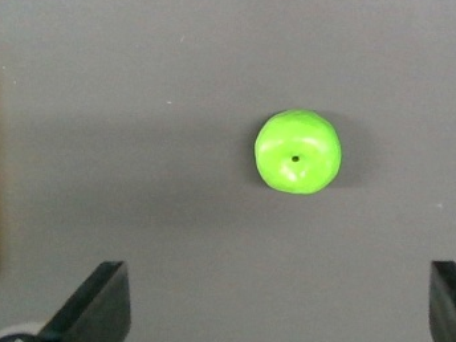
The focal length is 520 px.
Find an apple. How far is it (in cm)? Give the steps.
Location: (297, 146)
Edges: (255, 152), (341, 152)
Size in the image = 341 − 255 = 86 px
Real size ≈ 7.7 cm
Depth = focal length × real size / size in the image = 520 × 7.7 / 86 = 46.6 cm
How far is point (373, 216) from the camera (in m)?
0.53
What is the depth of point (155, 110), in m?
0.51
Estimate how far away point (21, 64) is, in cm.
50.3
